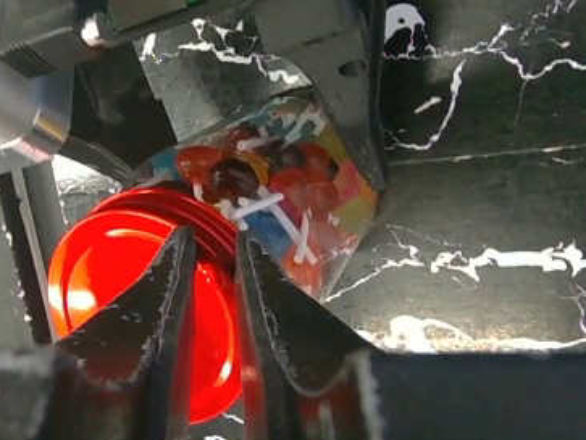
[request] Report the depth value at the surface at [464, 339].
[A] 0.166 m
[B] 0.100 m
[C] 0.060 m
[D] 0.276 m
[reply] D
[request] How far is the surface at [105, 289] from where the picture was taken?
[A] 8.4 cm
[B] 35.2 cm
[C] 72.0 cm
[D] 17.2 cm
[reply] D
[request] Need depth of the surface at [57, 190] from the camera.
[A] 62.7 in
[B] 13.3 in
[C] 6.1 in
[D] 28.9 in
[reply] B
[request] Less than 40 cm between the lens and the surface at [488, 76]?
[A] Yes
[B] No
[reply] A
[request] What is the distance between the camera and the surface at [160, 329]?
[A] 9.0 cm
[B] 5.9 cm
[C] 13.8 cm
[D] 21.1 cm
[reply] A
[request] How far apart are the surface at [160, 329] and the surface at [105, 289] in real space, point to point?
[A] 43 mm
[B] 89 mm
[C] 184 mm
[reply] B
